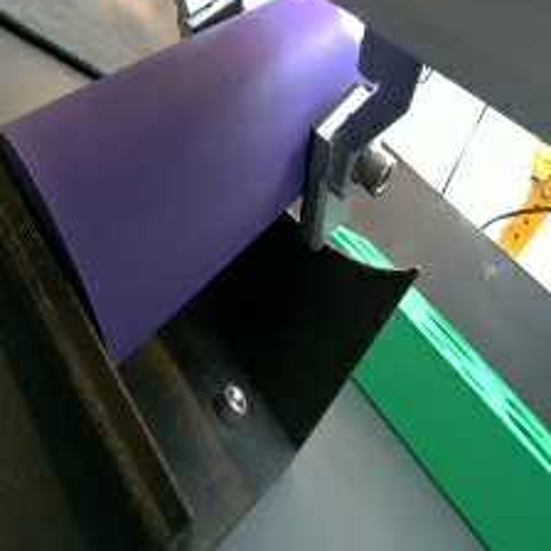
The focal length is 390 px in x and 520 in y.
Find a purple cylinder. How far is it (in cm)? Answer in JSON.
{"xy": [148, 178], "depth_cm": 8.7}
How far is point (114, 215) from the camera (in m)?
0.08
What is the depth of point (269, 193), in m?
0.11
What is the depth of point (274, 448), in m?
0.14
